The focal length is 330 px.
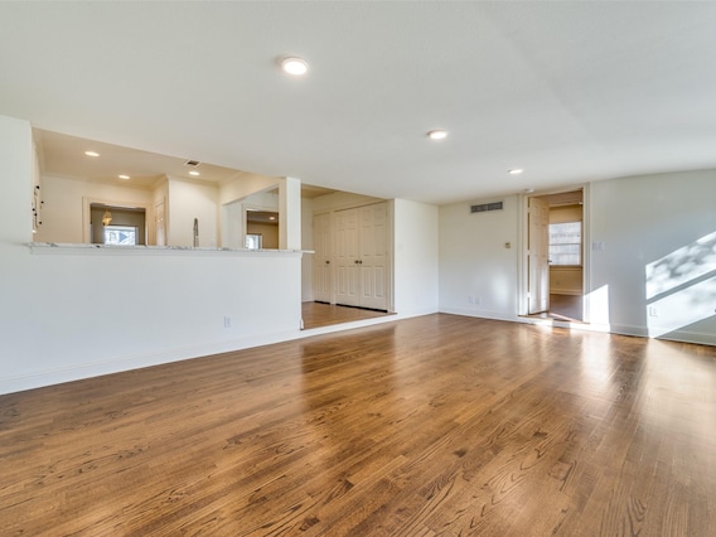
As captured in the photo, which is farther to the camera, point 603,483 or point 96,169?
point 96,169

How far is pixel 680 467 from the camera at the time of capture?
173 cm

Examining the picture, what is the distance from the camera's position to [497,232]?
19.6ft

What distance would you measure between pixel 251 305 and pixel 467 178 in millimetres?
3336

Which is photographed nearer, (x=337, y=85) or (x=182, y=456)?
(x=182, y=456)

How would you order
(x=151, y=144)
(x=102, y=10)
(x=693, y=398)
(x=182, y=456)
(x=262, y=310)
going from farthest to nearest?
(x=262, y=310) > (x=151, y=144) > (x=693, y=398) > (x=182, y=456) > (x=102, y=10)

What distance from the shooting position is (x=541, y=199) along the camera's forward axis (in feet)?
20.0

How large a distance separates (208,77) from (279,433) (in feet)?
7.27

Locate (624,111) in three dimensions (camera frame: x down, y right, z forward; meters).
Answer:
(-1.18, 1.99, 2.55)

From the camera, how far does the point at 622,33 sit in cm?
167

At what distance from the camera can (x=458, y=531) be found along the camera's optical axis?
1.27 m

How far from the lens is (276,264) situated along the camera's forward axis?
4274 mm

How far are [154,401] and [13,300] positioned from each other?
1445 millimetres

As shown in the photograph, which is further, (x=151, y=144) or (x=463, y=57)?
(x=151, y=144)

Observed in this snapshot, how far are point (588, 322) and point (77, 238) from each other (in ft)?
26.9

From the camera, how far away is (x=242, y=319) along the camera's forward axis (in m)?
3.92

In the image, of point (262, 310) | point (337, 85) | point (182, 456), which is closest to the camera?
point (182, 456)

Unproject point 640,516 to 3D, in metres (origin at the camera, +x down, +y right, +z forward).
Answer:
(1.01, 1.14, 1.38)

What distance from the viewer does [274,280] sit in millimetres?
4246

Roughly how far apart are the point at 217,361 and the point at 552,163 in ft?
14.3

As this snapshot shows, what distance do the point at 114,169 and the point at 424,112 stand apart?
4.84 metres

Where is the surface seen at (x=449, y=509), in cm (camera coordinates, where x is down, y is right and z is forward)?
(101, 38, 138)

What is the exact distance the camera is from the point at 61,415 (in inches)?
83.6
